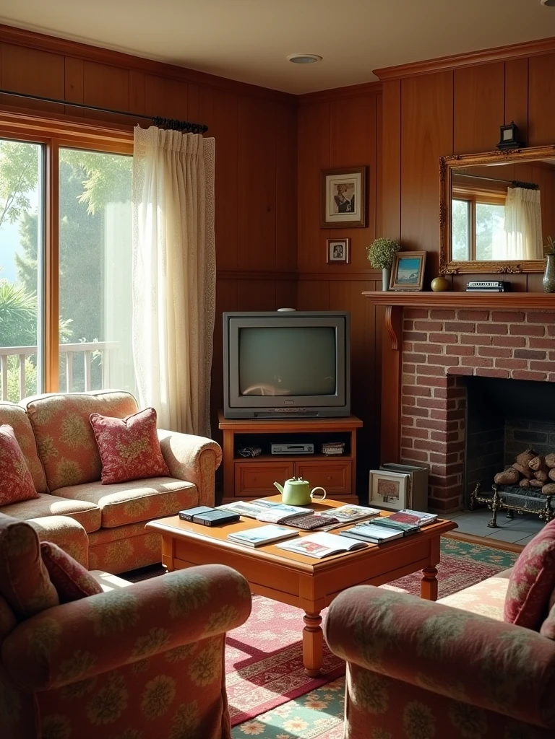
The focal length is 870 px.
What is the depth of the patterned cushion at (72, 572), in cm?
223.8
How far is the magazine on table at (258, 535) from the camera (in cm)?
326.6
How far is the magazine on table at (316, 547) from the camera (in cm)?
315.2
